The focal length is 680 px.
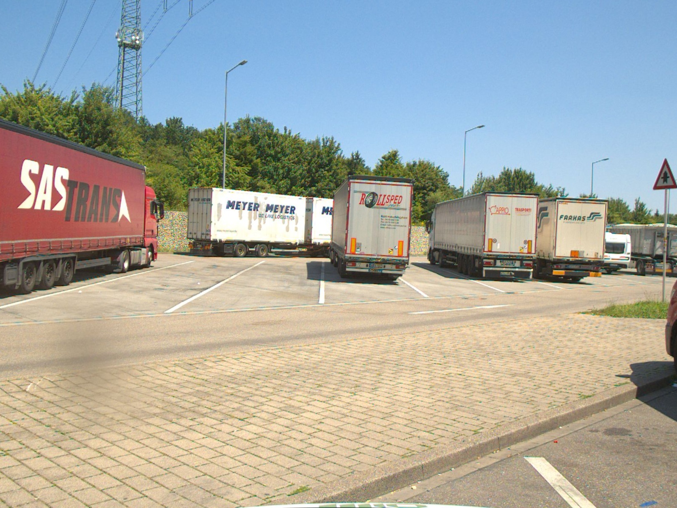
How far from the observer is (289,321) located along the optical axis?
13823mm

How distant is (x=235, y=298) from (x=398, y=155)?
53.1m

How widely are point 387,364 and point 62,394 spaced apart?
371 cm

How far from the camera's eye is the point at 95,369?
23.8 ft

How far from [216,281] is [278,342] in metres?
14.2

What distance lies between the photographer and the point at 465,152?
69324 millimetres

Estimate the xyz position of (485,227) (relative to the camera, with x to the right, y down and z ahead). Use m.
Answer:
(6.93, -1.16, 32.16)

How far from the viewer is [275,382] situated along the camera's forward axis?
276 inches

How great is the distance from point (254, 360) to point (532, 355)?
3.80 metres

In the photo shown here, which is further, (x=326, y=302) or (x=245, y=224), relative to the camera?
(x=245, y=224)

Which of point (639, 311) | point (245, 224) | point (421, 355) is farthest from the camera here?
point (245, 224)

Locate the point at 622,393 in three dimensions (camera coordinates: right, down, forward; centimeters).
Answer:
(296, 138, 715)

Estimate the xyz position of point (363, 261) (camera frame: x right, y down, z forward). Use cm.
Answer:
(102, 29, 2810)

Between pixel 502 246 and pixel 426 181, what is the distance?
128 ft

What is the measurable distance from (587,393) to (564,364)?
1.76 m

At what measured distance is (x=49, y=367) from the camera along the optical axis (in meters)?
8.16

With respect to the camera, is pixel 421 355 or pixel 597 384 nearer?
pixel 597 384

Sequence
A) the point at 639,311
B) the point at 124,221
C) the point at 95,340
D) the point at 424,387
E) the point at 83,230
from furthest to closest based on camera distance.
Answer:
1. the point at 124,221
2. the point at 83,230
3. the point at 639,311
4. the point at 95,340
5. the point at 424,387

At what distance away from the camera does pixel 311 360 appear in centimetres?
835

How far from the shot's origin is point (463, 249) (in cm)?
3647

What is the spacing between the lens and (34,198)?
57.4 feet

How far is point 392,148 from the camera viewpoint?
231 feet

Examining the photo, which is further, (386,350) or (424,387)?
(386,350)
